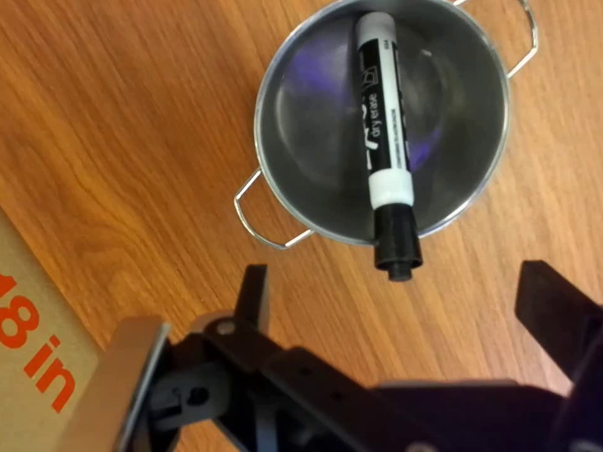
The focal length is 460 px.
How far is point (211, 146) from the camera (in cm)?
24.7
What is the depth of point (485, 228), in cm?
26.5
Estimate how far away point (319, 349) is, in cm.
29.4
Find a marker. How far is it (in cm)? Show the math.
Position in the image: (385, 113)
Opposite edges: (366, 148), (405, 145)
Span in the image = √((405 − 366)² + (148 − 145)²) = 39 px
Actual span ≈ 1.6 cm
Distance from the camera = focal length × actual span / span in the image = 460 × 1.6 / 39 = 18.9 cm
